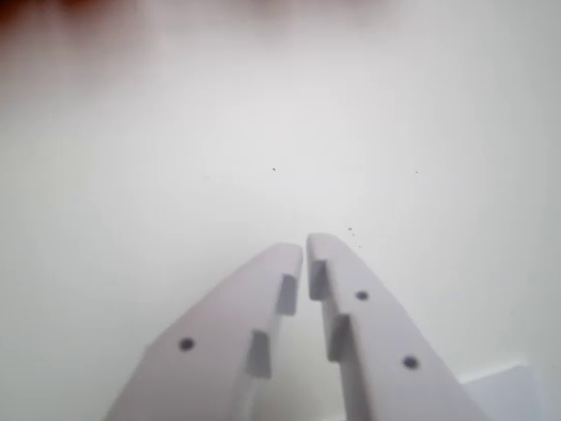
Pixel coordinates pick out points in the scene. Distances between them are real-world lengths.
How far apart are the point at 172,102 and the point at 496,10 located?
0.402 ft

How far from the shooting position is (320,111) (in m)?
0.12

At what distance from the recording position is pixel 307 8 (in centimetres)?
12.6

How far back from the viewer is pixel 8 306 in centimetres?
10.6

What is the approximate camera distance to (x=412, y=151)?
0.12 m

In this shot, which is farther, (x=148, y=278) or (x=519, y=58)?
(x=519, y=58)

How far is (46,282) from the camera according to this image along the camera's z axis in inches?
4.24

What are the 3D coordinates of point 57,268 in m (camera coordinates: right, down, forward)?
(-0.069, 0.018, 0.109)

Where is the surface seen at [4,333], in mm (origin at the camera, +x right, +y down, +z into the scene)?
(-84, 38, 105)

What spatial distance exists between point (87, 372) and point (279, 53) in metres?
0.12

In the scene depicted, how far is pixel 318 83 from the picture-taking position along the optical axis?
0.12 meters

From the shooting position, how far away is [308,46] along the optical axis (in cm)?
12.5

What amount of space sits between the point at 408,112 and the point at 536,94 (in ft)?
0.16

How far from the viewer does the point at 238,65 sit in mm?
121

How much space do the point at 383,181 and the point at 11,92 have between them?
0.13 metres

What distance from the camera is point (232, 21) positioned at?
0.404 ft

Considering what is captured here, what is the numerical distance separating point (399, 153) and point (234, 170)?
2.22 inches

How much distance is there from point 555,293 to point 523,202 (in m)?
0.03

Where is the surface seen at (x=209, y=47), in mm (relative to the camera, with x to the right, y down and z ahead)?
(-24, -56, 121)
